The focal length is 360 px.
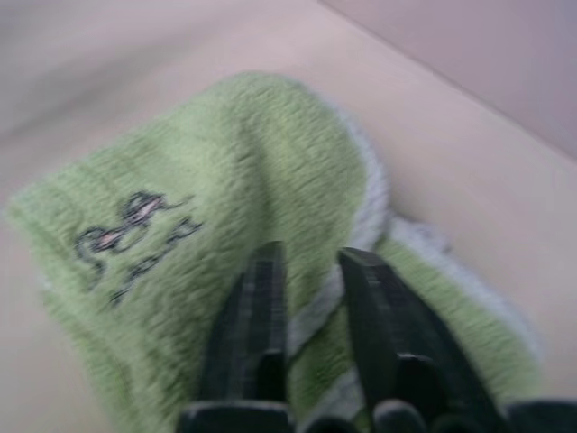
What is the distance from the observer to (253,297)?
0.073 meters

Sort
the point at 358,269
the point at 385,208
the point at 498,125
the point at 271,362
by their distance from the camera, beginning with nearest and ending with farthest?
the point at 271,362
the point at 358,269
the point at 385,208
the point at 498,125

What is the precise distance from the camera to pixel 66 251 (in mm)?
114

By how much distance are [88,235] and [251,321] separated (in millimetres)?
77

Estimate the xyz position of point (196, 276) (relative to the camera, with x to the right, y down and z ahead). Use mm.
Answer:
(-23, 16, 94)

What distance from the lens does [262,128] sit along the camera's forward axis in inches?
5.04

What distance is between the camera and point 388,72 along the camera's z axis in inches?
9.03

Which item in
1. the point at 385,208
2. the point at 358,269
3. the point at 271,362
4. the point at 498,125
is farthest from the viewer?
the point at 498,125

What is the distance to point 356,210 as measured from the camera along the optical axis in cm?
12.1

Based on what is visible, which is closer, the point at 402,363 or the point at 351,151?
the point at 402,363

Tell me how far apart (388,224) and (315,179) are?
0.101ft

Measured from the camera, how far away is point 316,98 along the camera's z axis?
13.7 cm

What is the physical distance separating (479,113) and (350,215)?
0.477ft

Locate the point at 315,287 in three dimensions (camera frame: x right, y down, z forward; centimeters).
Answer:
(1.0, 2.2, 11.0)

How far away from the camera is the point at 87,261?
0.353ft

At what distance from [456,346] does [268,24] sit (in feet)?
0.821

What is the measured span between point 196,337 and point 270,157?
6.4 centimetres

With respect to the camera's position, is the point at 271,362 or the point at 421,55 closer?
the point at 271,362

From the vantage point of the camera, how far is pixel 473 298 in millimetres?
115

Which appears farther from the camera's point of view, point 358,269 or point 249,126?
point 249,126

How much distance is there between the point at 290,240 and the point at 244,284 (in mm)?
40

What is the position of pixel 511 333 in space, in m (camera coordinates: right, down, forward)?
(0.068, 0.035, 0.105)

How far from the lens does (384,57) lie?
0.779ft
